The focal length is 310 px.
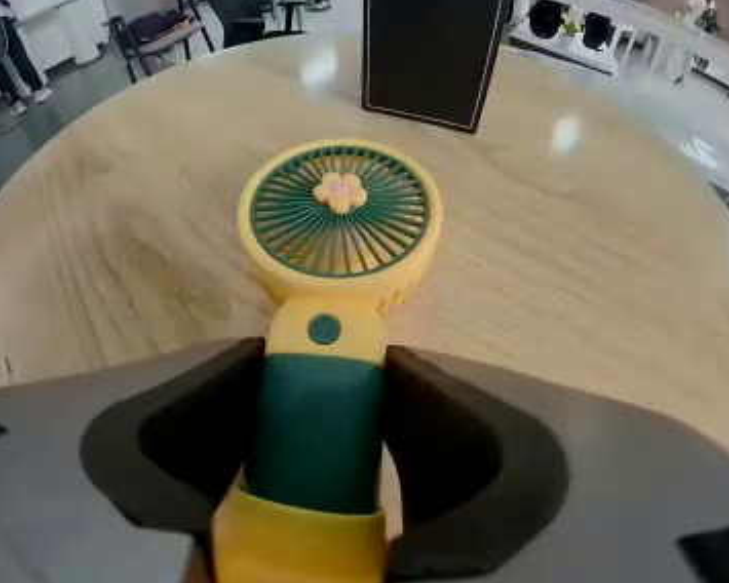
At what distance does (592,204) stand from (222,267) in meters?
0.215

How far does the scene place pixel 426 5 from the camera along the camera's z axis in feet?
0.421

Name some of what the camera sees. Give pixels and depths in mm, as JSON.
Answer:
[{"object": "green handle", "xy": [319, 417], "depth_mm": 92}, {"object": "table", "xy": [74, 232], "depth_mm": 140}]

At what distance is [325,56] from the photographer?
10.37 inches

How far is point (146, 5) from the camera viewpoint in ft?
3.265

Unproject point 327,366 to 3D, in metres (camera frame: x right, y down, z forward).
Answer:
(-0.011, 0.023, 0.096)

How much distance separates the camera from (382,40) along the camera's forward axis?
0.155 metres

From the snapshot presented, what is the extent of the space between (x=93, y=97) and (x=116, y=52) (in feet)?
4.823

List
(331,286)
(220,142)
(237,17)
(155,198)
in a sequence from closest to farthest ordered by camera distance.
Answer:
1. (331,286)
2. (155,198)
3. (220,142)
4. (237,17)

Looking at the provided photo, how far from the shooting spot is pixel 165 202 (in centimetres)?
15.5

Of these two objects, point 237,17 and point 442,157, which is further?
point 237,17

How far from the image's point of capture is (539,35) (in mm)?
1133

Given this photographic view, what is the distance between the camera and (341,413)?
3.68 inches

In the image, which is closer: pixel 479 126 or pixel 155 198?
pixel 155 198

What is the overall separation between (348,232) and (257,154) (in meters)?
0.116

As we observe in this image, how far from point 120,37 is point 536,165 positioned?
77.70 inches

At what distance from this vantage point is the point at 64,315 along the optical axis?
11.7 cm

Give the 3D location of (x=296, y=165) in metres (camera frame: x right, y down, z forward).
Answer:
(-0.026, -0.048, 0.111)
